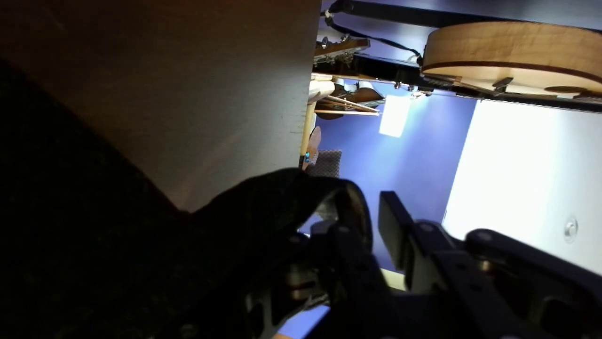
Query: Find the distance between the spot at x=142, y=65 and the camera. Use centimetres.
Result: 12.9 centimetres
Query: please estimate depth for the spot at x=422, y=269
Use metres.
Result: 0.100 metres
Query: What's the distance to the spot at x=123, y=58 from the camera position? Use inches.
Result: 4.8 inches
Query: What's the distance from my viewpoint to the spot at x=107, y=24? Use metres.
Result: 0.112 metres
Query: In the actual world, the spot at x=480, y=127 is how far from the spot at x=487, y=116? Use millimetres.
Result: 120 millimetres
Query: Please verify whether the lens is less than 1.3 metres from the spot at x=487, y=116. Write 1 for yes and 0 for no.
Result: 0
